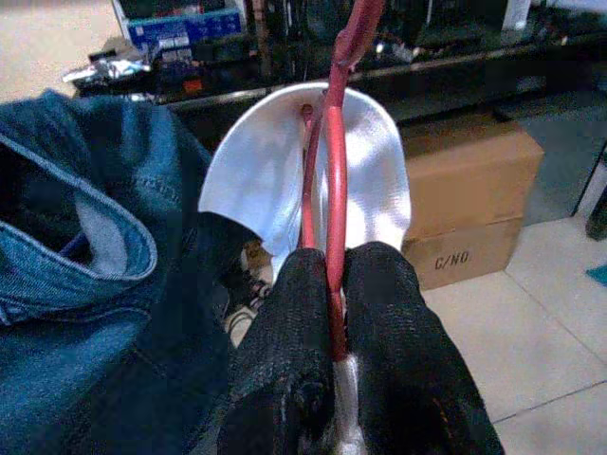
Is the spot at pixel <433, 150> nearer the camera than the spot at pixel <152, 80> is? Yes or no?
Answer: No.
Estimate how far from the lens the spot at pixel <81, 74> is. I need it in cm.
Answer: 74.7
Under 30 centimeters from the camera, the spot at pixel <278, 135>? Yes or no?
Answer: Yes.
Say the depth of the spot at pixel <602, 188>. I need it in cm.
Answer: 124.4
